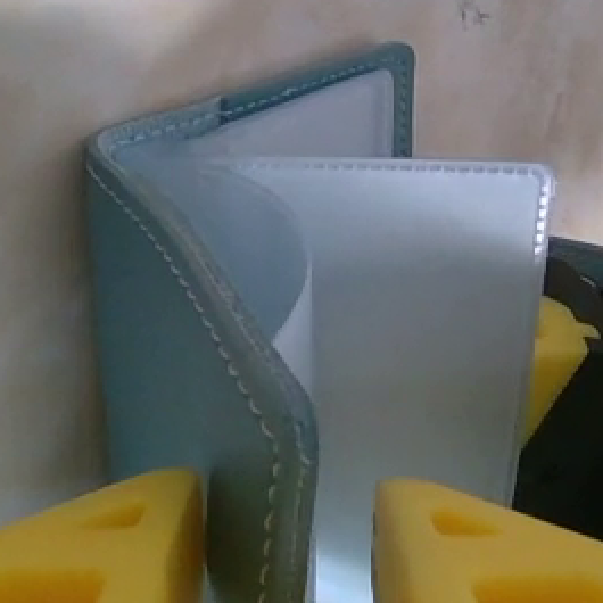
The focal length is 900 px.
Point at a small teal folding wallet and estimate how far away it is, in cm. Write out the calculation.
Position in the image: (306, 285)
Edges: (106, 402), (528, 373)
Apparent size = √((528 − 106)² + (402 − 373)²) = 423 px
Actual size ≈ 6.6 cm
Distance from the camera = focal length × actual size ÷ apparent size = 900 × 6.6 ÷ 423 = 14.0 cm
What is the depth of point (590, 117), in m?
0.309
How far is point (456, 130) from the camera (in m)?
0.230
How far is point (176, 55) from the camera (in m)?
0.144
